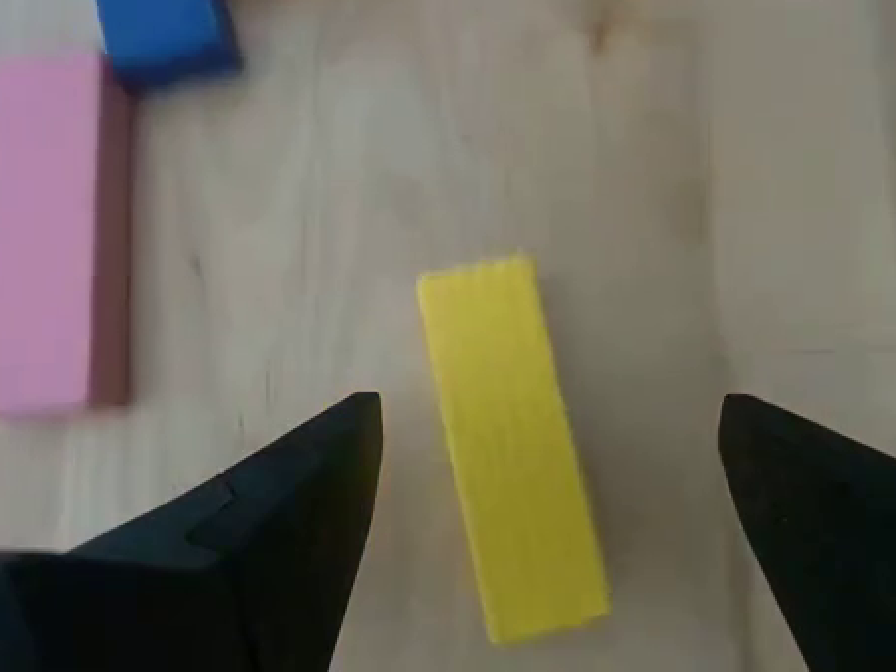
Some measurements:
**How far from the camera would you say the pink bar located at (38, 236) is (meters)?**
0.127 m.

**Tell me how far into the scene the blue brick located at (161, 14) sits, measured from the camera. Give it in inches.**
5.4 in.

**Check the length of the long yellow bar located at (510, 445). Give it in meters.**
0.073 m.

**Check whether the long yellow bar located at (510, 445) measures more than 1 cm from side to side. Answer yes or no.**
Yes.

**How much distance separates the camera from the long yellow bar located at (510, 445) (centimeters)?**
12.6 cm.

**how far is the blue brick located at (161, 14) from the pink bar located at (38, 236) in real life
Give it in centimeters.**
5.3 cm.

